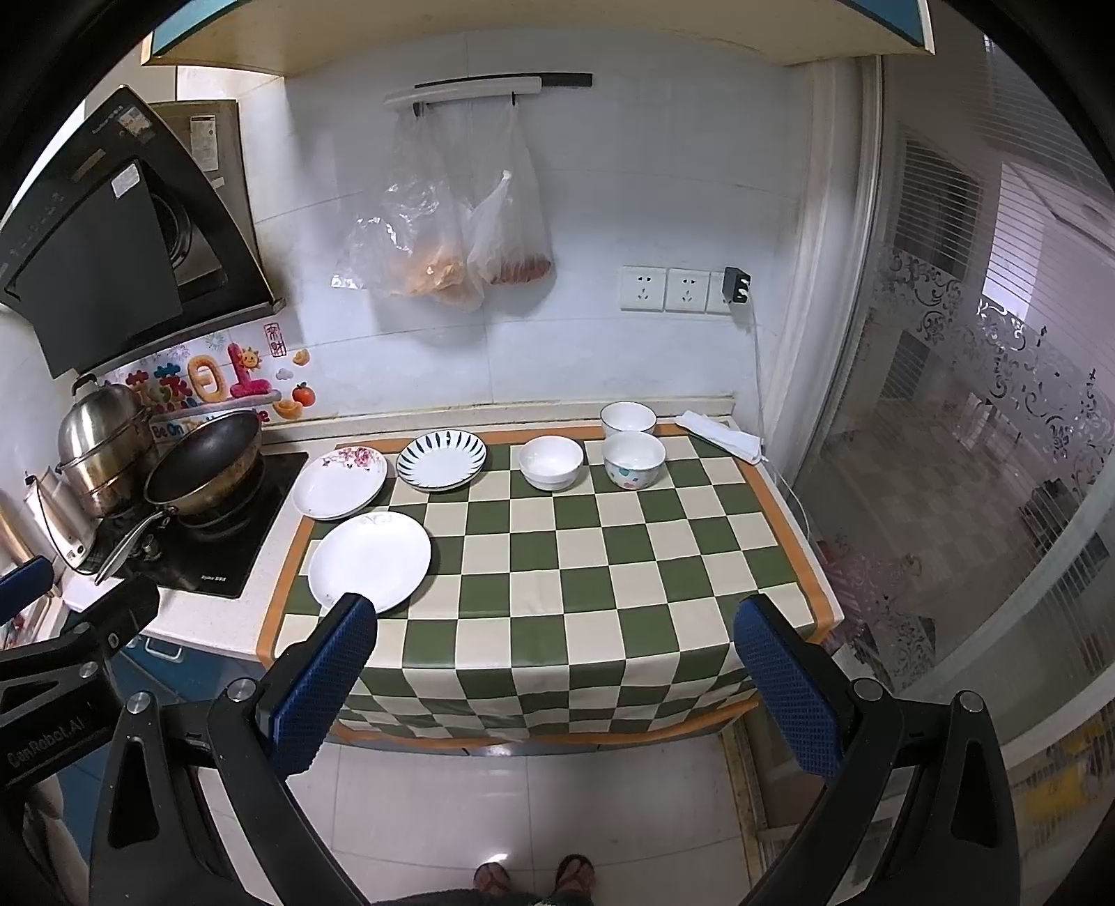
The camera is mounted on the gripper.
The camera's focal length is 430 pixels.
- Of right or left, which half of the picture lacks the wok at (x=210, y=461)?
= right
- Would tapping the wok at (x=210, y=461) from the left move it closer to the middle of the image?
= yes
